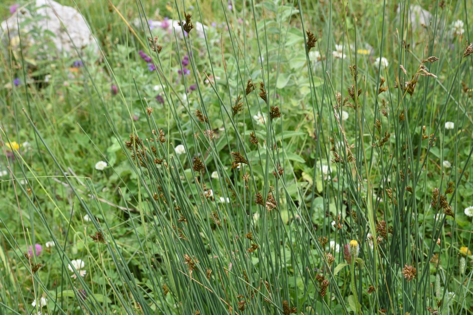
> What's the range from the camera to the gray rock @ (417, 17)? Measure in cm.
About 185 cm.
